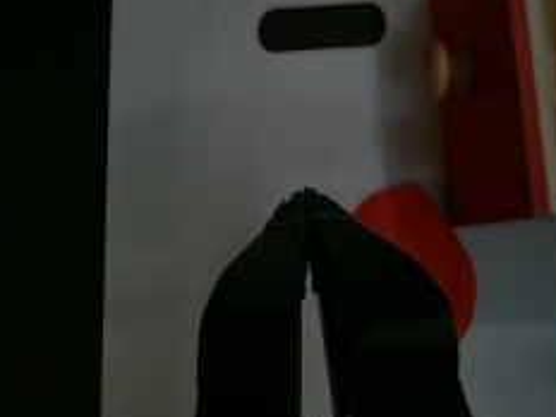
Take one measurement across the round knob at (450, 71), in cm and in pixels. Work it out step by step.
Actual span ~ 2.0 cm
Edges: (430, 71), (470, 71)
Span in the image = 470 - 430 = 40 px
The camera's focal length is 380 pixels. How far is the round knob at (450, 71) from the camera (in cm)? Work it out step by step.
Distance from the camera = focal length * actual span / span in the image = 380 * 2.0 / 40 = 19.0 cm
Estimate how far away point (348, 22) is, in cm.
25.0
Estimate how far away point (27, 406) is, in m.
0.235
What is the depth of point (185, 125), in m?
0.250
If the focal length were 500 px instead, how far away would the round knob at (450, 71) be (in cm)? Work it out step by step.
Distance from the camera = focal length * actual span / span in the image = 500 * 2.0 / 40 = 25.0 cm
